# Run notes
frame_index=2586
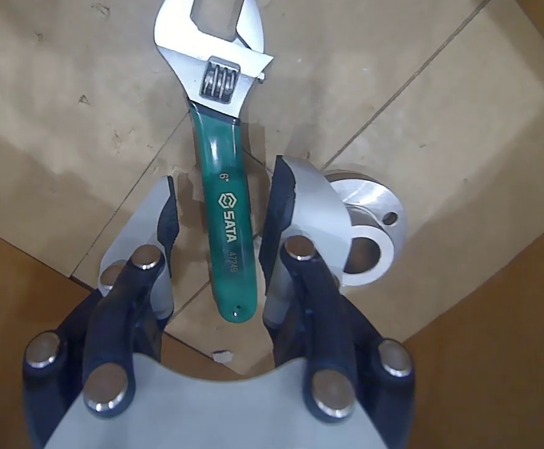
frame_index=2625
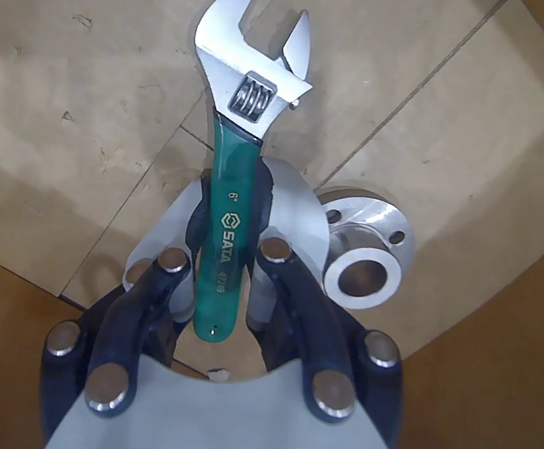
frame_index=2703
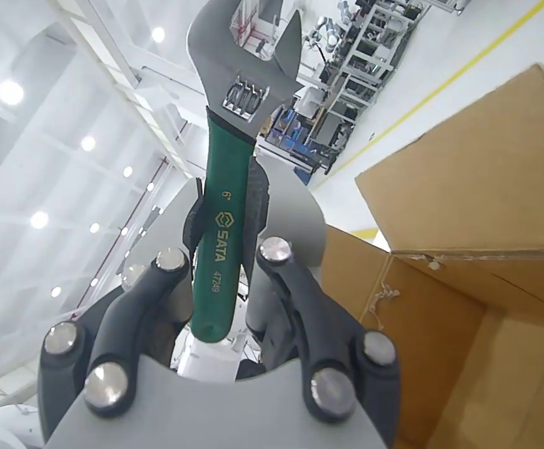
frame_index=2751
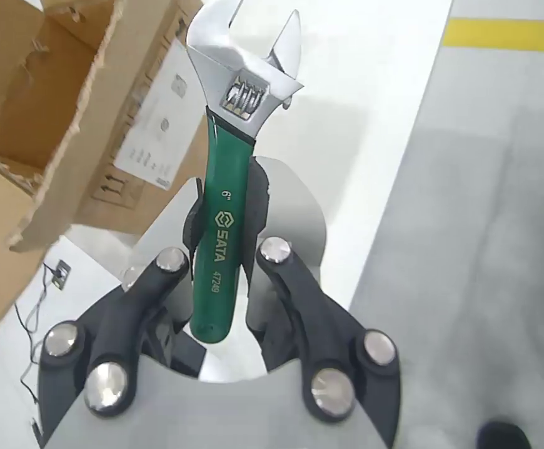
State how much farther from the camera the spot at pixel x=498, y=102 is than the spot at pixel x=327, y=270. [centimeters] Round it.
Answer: 49
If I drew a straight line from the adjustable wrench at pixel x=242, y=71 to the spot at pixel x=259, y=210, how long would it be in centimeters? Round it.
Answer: 5
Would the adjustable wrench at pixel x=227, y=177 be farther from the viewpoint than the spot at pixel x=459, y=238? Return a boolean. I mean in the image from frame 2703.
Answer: False
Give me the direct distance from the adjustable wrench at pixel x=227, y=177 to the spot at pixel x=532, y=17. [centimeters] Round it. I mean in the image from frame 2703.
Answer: 244
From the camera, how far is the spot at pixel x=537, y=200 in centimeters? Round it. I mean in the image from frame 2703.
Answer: 21
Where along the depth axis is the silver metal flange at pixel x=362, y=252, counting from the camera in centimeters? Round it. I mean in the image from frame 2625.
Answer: 12
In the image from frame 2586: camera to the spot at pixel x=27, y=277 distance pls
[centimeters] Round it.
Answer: 13
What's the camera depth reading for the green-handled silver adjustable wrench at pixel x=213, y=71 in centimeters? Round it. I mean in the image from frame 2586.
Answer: 10
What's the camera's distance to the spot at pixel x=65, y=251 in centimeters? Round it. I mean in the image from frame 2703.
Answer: 554
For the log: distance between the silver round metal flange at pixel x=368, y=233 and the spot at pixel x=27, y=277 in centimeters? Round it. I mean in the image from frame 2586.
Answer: 15
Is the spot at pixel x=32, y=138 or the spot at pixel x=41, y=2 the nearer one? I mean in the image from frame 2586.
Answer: spot at pixel x=41, y=2
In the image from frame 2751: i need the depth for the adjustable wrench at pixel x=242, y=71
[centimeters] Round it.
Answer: 10
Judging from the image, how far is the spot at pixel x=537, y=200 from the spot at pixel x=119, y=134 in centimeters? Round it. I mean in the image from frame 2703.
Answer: 632
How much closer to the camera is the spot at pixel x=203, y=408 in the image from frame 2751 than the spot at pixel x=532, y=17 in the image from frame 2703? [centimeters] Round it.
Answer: 158
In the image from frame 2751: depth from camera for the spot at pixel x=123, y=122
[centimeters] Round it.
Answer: 23
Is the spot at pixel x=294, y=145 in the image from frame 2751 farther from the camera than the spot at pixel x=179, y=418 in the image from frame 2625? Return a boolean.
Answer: True
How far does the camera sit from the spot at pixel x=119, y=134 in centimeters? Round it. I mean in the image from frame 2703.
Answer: 538
